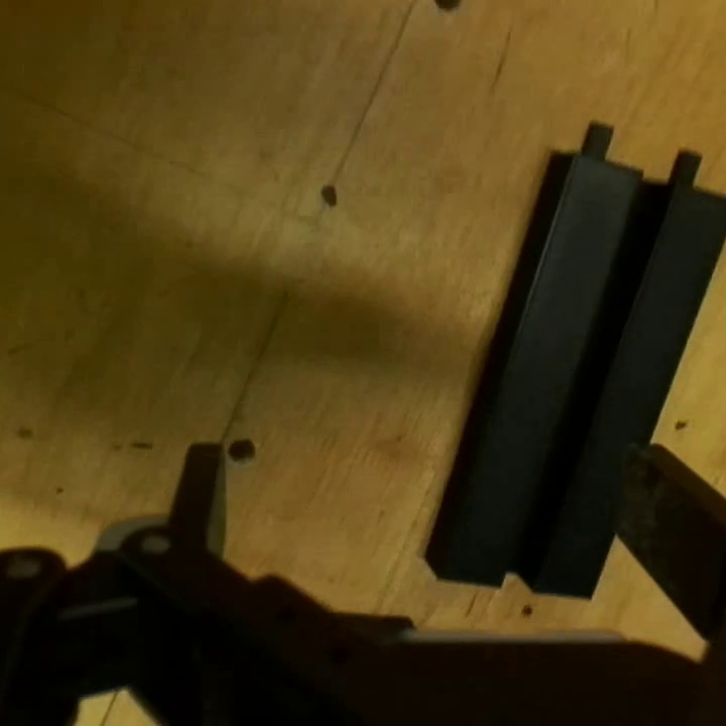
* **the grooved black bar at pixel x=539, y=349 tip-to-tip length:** 165 millimetres
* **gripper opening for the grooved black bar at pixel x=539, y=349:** 32 millimetres
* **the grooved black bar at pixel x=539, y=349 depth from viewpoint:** 253 millimetres
